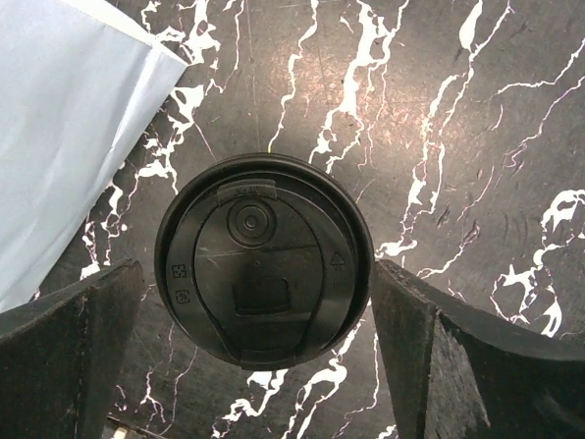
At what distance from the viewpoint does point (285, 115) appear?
265 millimetres

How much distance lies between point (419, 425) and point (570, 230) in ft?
0.749

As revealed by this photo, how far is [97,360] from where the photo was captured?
4.40 inches

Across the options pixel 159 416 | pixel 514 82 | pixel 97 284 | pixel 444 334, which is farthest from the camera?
pixel 159 416

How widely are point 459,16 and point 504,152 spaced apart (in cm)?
8.6

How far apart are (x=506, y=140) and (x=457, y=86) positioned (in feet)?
0.148

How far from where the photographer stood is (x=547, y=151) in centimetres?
26.5

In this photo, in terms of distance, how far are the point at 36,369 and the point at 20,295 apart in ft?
0.709

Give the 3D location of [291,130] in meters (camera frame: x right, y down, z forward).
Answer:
(-0.001, -0.056, 0.267)

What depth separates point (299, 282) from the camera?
15.9 cm

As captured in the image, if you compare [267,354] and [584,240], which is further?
[584,240]

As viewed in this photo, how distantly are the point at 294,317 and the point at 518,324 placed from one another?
0.650ft

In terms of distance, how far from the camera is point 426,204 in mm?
274

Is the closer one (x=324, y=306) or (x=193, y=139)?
(x=324, y=306)

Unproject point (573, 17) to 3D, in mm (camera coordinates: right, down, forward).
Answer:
(162, -117, 249)

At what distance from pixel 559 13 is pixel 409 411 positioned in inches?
9.85

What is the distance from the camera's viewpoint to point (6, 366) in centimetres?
7.3

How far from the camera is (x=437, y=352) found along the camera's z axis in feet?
0.305

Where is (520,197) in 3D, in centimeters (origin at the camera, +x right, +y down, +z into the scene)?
(14.3, -1.4, 27.1)

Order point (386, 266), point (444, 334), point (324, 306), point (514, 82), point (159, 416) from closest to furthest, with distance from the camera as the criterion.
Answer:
point (444, 334)
point (386, 266)
point (324, 306)
point (514, 82)
point (159, 416)

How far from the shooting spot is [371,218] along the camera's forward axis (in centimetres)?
27.6

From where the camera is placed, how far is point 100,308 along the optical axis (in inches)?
4.50
